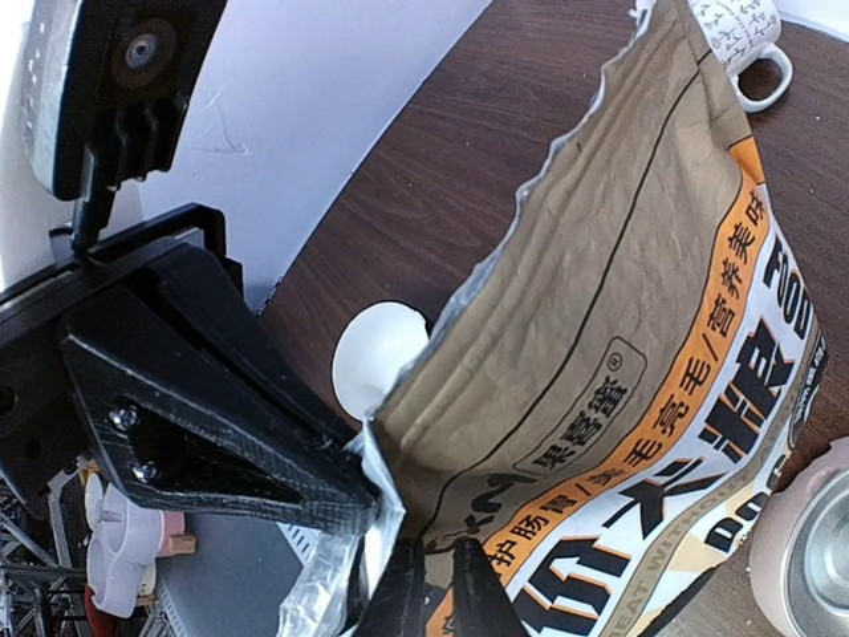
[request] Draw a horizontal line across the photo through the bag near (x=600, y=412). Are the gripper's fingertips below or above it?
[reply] below
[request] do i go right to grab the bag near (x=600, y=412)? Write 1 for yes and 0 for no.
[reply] 1
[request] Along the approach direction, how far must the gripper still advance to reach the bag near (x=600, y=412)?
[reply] ~1.5 centimeters
